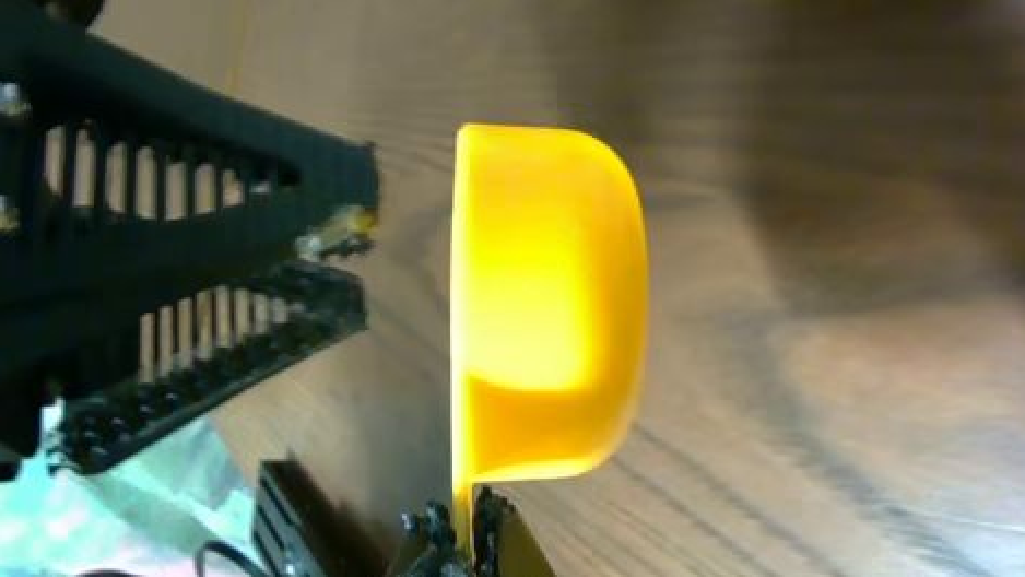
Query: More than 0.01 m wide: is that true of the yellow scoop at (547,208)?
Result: yes
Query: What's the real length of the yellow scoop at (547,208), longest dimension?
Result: 0.052 m
